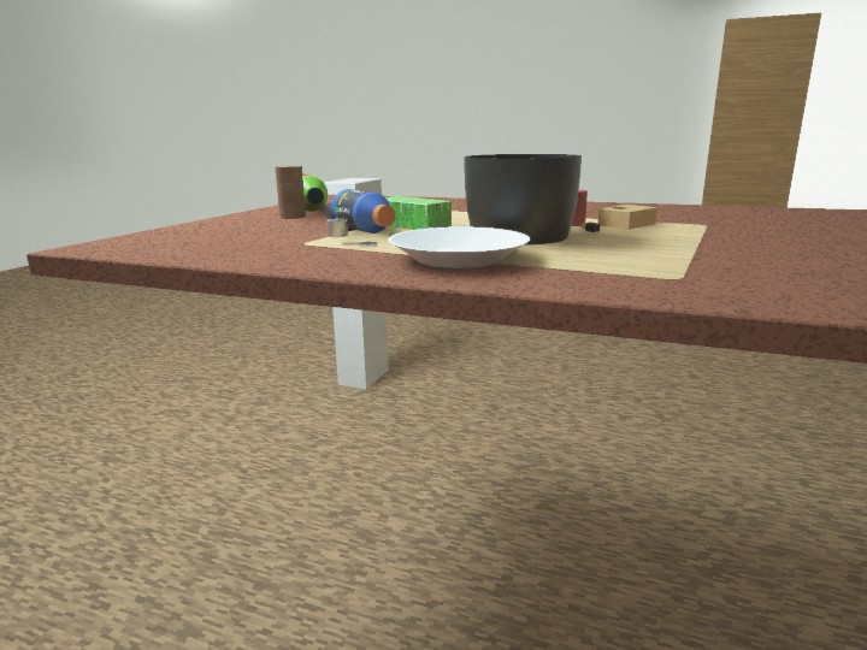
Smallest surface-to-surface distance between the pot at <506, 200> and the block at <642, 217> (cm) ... 8
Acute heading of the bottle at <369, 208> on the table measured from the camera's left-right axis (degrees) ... 56
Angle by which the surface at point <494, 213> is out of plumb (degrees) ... 8
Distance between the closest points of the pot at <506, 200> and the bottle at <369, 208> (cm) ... 10
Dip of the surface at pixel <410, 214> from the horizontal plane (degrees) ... 90
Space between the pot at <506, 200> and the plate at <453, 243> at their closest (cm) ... 2
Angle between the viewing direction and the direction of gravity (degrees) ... 72
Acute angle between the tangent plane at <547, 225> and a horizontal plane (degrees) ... 79
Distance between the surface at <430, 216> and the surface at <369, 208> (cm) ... 9
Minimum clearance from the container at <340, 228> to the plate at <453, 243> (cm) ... 14
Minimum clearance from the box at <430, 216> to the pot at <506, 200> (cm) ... 5
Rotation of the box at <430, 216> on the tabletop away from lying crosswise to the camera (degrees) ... 43
